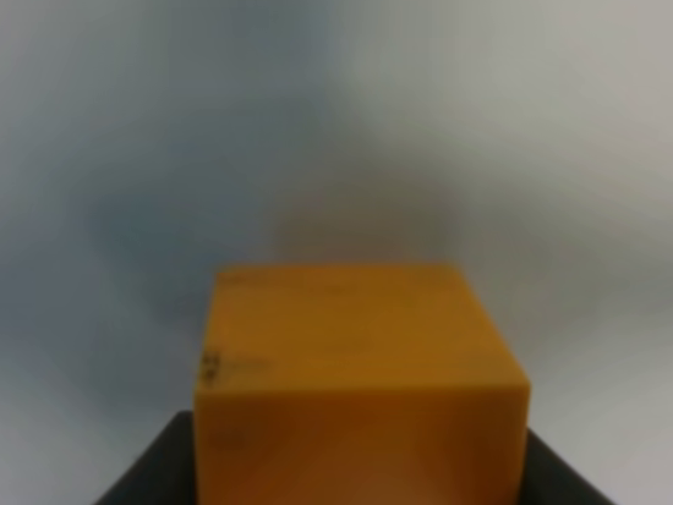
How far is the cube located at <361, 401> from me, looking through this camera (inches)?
3.7
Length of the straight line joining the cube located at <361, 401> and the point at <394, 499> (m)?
0.014
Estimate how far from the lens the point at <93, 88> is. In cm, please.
12.8
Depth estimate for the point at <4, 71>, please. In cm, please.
12.6
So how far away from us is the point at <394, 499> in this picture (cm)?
9.7
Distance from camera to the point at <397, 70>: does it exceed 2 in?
yes
